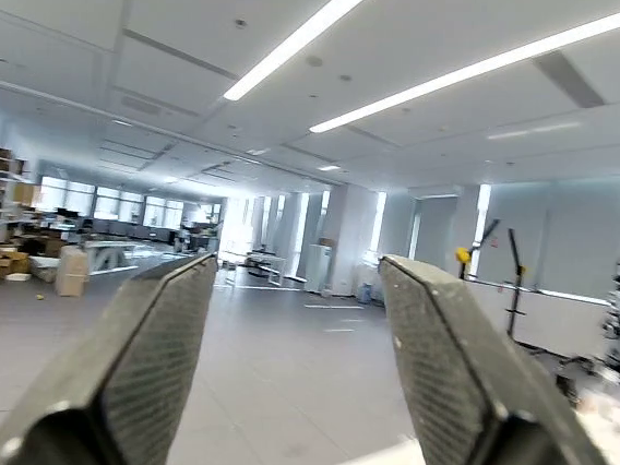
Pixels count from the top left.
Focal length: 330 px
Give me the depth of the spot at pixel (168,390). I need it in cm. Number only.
6.6

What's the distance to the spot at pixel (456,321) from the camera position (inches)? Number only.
2.4

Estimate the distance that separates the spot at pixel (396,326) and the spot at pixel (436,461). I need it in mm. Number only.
29

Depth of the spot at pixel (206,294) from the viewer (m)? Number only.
0.089

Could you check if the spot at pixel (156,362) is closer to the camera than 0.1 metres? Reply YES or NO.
YES

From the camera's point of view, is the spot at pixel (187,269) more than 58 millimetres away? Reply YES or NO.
YES

